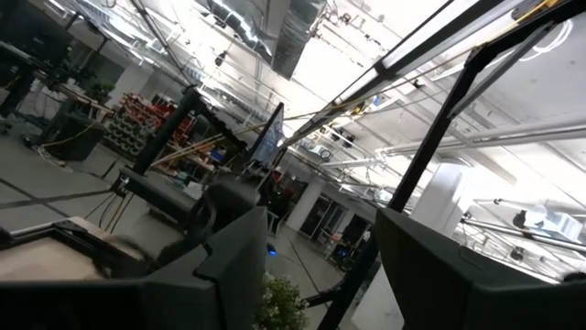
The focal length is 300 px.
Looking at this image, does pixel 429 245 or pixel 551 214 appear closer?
pixel 429 245

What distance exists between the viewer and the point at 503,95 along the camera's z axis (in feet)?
9.360

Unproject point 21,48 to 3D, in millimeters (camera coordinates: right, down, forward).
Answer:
(-2995, -1305, 3212)

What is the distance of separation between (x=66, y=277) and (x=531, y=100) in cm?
347.0

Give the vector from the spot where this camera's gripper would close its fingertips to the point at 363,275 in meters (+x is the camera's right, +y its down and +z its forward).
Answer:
(0.170, 0.268, 0.680)

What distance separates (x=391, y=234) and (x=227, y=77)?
5590 mm

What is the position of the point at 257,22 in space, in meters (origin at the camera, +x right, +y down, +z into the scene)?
(-0.474, -1.813, 3.689)

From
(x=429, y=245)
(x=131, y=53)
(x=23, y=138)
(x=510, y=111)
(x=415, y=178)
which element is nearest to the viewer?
(x=429, y=245)

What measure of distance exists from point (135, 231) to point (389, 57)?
280.1 centimetres

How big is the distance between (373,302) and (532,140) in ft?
8.194

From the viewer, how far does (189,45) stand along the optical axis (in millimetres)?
5068

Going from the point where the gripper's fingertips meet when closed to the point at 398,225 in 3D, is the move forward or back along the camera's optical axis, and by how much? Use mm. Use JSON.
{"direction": "back", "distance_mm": 22}

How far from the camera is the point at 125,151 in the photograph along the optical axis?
16.430ft

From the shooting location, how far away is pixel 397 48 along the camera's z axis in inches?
79.87

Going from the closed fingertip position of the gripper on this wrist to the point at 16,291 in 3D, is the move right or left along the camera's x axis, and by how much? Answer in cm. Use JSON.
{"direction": "left", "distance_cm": 4.2}

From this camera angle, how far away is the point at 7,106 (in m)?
3.400

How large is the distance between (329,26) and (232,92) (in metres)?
2.674

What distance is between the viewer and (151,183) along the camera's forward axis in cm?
109.6

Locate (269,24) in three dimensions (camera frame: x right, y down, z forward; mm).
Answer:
(-316, -1738, 3584)

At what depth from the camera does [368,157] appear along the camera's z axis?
5380 millimetres

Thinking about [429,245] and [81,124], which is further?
[81,124]

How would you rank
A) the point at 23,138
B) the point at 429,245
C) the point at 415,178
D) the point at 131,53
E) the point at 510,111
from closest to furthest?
1. the point at 429,245
2. the point at 415,178
3. the point at 510,111
4. the point at 23,138
5. the point at 131,53

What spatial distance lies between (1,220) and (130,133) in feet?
10.554

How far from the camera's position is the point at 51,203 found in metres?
2.647

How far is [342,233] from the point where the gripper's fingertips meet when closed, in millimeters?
5407

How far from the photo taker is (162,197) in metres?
1.074

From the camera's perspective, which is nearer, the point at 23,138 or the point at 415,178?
the point at 415,178
